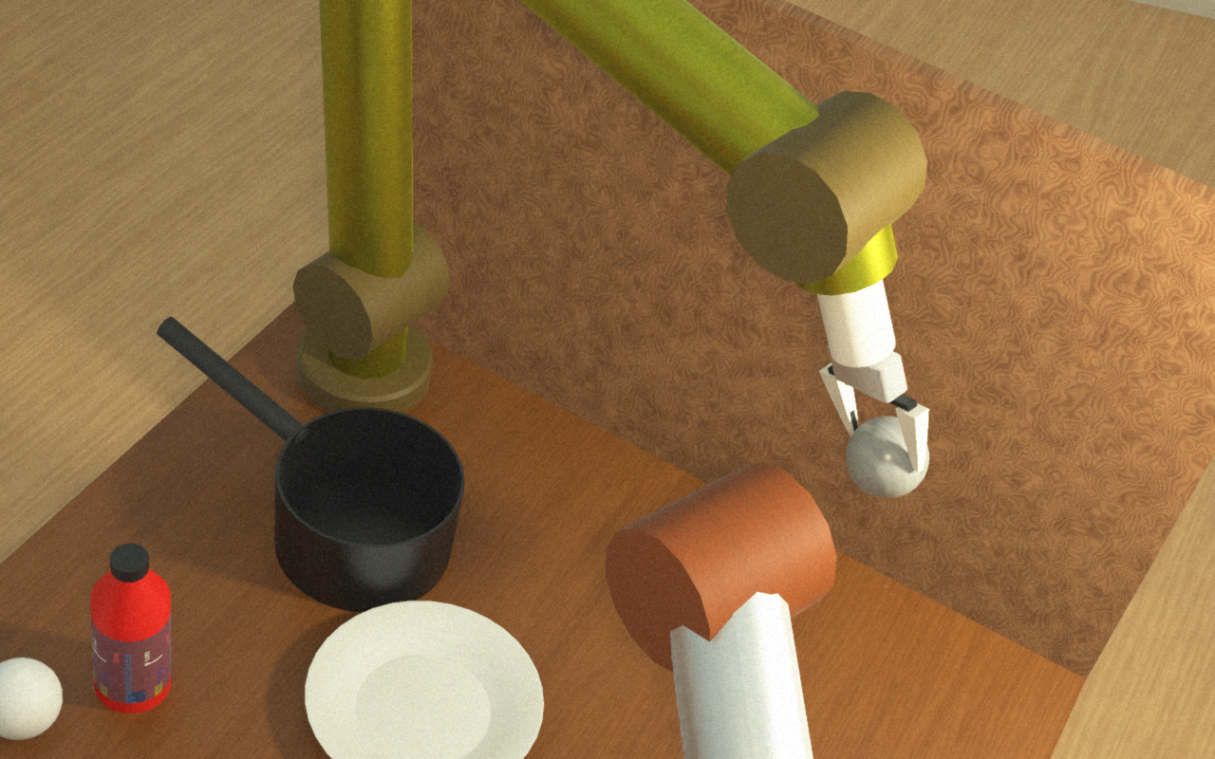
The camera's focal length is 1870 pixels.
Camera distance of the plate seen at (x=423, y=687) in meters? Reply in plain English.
About 1.64 meters.
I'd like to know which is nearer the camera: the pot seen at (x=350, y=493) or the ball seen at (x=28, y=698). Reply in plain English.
That would be the ball.
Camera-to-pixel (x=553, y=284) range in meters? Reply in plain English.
About 2.05 meters from the camera.
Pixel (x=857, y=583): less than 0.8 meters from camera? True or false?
False
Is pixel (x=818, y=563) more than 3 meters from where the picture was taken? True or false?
False
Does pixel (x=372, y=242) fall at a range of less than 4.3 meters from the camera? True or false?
True
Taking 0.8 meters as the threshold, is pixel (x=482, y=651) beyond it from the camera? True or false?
True
